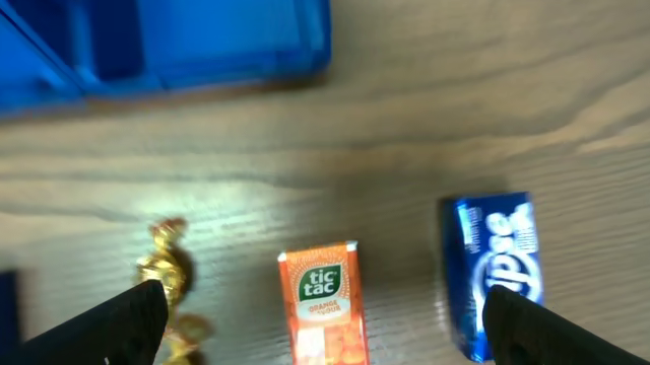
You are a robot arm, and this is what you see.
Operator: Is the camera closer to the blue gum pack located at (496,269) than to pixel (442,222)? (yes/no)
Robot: Yes.
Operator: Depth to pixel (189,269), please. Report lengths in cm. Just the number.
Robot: 16.1
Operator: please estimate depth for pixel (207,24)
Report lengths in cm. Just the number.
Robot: 16.8
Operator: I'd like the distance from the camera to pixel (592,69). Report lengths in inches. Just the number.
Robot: 7.3
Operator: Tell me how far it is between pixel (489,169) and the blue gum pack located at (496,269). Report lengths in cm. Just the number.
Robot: 5.5
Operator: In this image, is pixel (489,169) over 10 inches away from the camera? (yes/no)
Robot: No.
